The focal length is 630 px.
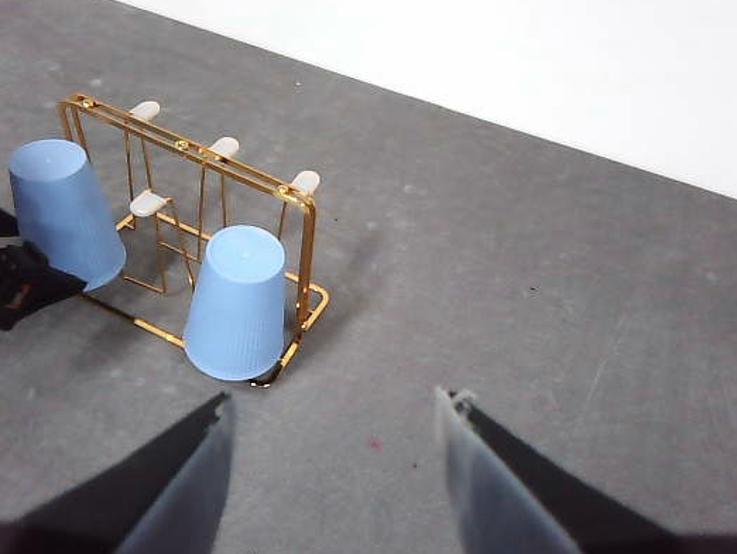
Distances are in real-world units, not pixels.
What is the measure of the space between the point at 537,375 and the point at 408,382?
125 mm

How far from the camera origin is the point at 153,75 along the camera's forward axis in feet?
2.689

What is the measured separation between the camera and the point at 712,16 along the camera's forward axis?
28.20 inches

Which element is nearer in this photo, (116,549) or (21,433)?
(116,549)

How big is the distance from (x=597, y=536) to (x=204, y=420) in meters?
0.065

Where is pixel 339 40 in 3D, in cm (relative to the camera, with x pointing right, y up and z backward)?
(-4.0, 32.3, -87.3)

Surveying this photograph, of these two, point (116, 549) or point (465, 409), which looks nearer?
point (116, 549)

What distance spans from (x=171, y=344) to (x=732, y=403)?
52.4cm

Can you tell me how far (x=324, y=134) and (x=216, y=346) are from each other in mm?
396

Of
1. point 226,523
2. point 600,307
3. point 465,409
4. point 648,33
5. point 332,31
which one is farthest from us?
point 332,31

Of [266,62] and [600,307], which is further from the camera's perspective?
[266,62]

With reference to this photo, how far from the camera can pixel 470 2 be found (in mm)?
789

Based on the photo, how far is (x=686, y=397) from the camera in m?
0.610

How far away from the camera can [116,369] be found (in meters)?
0.534

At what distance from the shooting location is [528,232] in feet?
2.406

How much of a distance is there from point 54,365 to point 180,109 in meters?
0.382

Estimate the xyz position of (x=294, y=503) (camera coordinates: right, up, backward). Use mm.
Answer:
(-57, -173, -484)

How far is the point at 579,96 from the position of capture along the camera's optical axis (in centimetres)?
82.6

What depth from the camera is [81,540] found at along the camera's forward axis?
0.066m

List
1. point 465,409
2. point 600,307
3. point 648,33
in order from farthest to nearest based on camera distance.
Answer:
point 648,33 → point 600,307 → point 465,409

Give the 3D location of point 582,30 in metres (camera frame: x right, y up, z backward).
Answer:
(0.253, 0.292, -0.771)

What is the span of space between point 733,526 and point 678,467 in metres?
0.059

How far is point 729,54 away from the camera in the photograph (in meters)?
0.737
